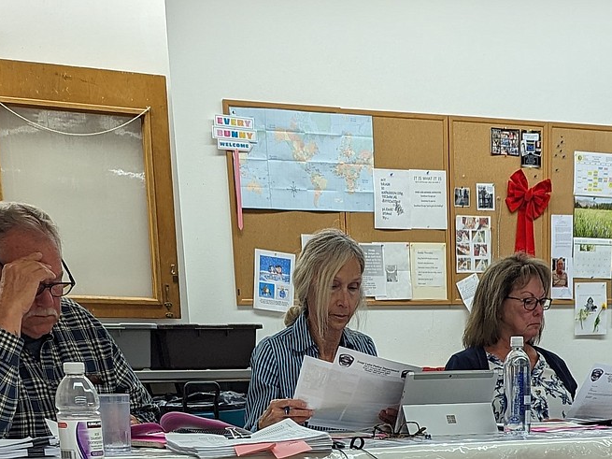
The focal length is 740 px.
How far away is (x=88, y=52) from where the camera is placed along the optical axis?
3090mm

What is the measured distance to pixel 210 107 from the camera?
322 cm

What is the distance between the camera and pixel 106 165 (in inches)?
123

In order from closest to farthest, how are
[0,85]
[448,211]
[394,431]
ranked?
[394,431]
[0,85]
[448,211]

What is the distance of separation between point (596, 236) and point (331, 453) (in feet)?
9.07

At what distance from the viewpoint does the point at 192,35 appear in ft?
10.5

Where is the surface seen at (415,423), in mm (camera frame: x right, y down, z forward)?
(240, 425, 1608)

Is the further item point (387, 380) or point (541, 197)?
point (541, 197)

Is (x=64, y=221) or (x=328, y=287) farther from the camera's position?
(x=64, y=221)

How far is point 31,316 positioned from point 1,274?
0.40 feet

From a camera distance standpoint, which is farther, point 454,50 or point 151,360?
point 454,50

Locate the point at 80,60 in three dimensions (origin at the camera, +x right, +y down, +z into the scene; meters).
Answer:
(-0.91, -0.69, 3.08)

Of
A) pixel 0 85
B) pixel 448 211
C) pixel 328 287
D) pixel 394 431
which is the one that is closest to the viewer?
pixel 394 431

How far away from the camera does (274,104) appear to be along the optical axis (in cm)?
328

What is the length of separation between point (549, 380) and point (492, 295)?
30 cm

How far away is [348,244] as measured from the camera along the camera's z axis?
213 centimetres

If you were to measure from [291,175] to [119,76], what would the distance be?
823mm

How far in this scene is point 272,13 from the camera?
329cm

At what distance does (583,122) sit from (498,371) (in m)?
2.08

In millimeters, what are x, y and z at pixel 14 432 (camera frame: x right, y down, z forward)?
(-674, 471, 1775)

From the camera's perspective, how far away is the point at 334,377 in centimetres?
160

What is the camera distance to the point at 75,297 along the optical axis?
3030mm

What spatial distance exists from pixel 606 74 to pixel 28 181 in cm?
282
